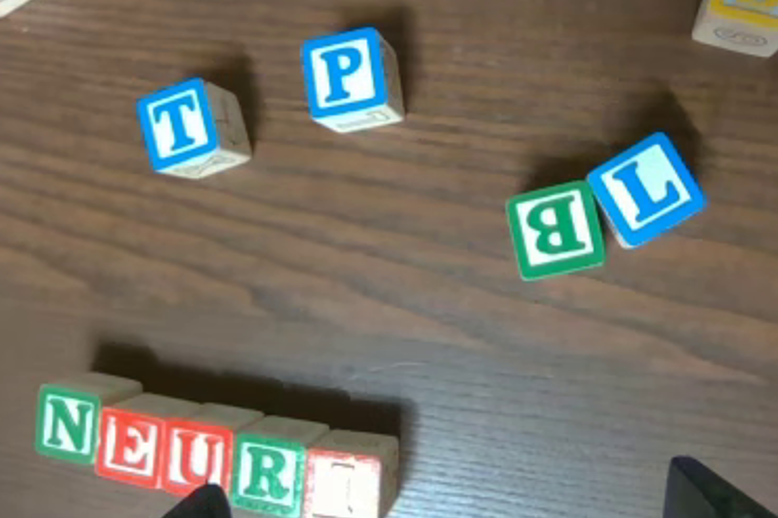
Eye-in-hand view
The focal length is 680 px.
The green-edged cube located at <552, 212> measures 3.0 centimeters across.
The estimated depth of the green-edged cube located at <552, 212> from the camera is 23.8 centimeters.
